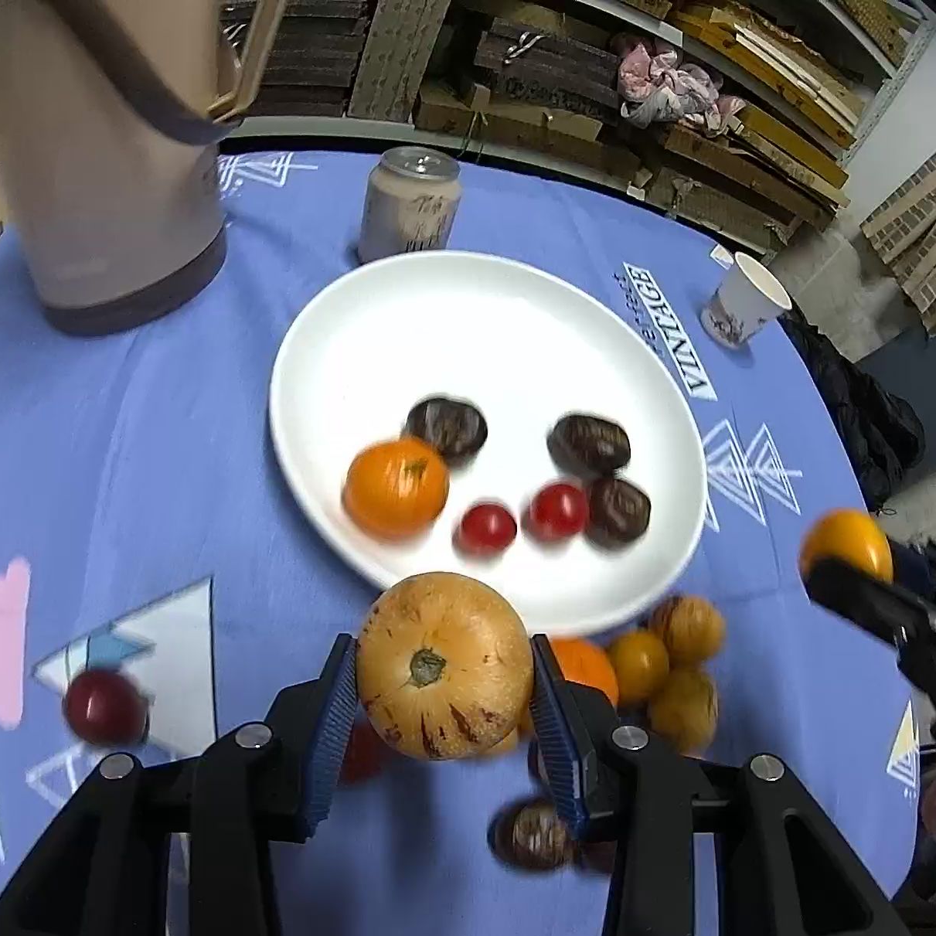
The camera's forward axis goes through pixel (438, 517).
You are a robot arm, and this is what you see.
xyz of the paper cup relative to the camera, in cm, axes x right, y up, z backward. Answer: (28.6, 21.5, -33.5)
